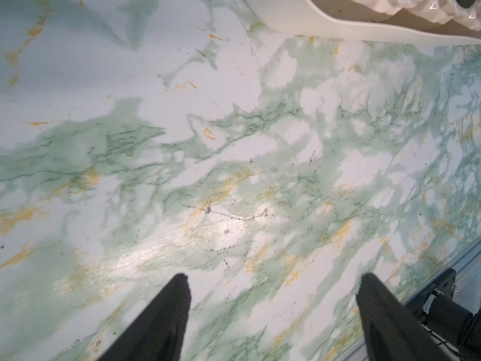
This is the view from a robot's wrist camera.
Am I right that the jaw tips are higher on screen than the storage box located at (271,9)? no
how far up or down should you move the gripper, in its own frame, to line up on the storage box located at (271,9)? up 8.7 cm
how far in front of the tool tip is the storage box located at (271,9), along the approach about 14.4 cm
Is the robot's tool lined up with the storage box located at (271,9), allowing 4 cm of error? no
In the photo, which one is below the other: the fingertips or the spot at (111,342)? the spot at (111,342)
